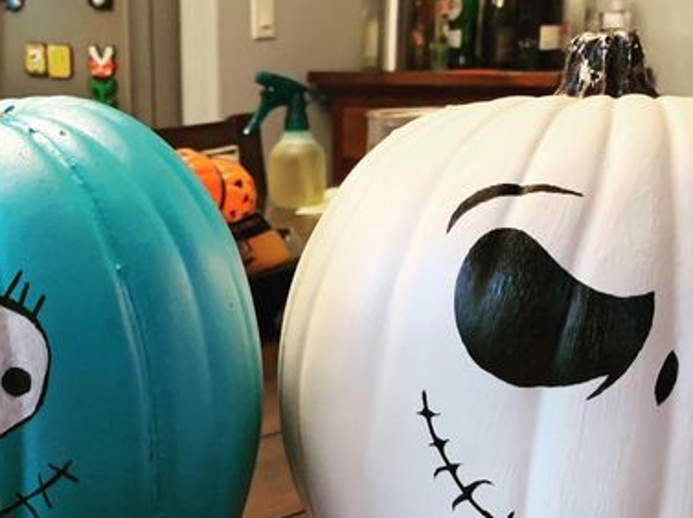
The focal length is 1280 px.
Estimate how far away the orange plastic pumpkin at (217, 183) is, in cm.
123.1
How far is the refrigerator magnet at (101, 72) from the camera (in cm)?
317.6
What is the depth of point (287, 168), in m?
1.625
